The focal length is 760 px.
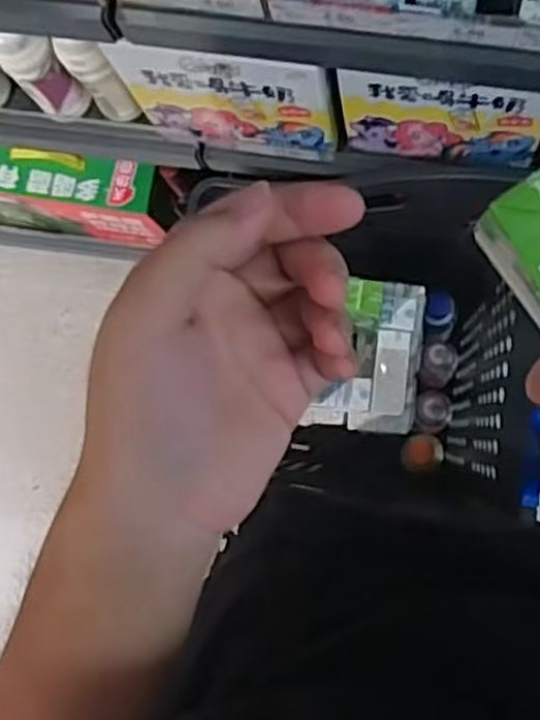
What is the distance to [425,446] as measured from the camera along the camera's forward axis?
1105mm

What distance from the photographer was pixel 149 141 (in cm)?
101.9

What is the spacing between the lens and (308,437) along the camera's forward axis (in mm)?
1322

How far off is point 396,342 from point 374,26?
0.384 m

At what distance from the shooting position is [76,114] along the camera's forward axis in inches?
39.04

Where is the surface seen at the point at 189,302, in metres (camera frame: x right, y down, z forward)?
(-0.024, -0.017, 0.249)

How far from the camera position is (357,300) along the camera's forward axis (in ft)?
2.902

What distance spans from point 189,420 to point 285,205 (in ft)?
0.261

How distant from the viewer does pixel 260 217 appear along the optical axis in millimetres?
251

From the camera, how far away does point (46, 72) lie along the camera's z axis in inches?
36.29

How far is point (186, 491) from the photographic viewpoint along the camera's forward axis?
25.6cm

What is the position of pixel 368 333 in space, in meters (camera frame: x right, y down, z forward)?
(0.131, -0.031, 0.992)

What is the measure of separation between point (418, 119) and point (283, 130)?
0.154 meters

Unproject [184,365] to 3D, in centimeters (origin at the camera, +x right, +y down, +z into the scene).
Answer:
(-2.7, 0.3, 25.2)

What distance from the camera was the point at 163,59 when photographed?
805 millimetres
